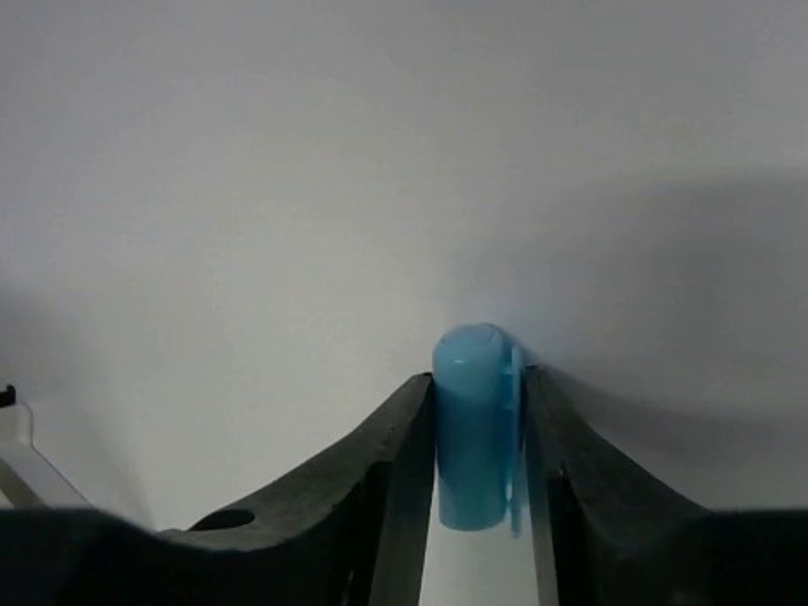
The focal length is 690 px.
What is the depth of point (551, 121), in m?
0.140
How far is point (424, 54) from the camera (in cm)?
15.6
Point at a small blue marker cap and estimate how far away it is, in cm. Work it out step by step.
Location: (472, 427)
Endpoints: (478, 324), (481, 530)
Span in pixels = √((481 - 478)² + (530 - 324)²) = 206 px
True span ≈ 4.4 cm
Distance from the camera = focal length × true span / span in pixels = 690 × 4.4 / 206 = 14.7 cm
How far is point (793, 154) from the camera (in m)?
0.115
